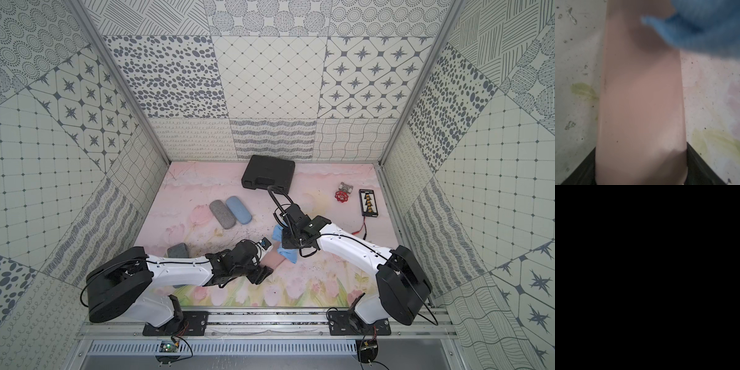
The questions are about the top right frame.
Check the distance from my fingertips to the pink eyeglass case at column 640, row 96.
48 millimeters
